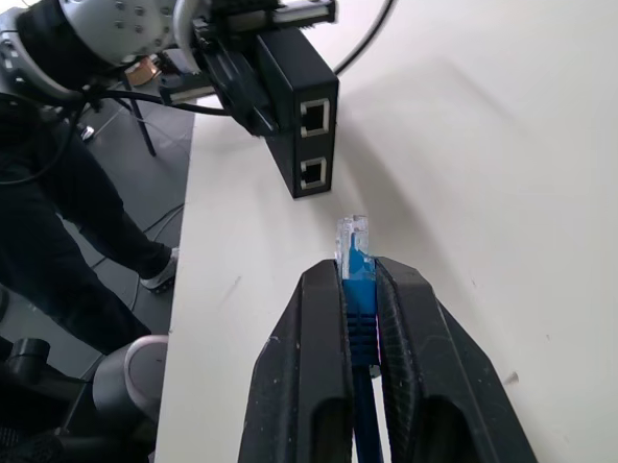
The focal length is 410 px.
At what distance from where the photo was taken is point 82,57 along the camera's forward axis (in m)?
0.268

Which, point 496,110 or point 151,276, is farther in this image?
point 151,276

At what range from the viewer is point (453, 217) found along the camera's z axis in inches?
8.66

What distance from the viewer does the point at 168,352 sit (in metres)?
0.231

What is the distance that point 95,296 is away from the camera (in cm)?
94.0

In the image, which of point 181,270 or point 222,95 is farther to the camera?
point 181,270

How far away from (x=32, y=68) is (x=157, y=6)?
0.090 meters

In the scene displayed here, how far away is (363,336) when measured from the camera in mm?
86

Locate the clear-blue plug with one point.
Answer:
(352, 235)

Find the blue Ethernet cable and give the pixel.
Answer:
[356, 297]

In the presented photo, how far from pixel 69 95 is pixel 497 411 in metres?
0.320

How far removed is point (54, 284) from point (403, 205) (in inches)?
34.55

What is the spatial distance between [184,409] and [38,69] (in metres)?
0.231

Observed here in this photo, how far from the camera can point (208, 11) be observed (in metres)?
0.194

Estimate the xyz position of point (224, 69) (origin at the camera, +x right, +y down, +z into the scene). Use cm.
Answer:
(-3.8, -7.4, 18.8)

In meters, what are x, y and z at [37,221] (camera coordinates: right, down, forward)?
(-0.549, -0.020, 0.829)

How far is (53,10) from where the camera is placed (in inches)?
9.99

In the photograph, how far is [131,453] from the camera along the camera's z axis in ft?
1.195

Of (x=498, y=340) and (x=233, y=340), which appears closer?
(x=498, y=340)
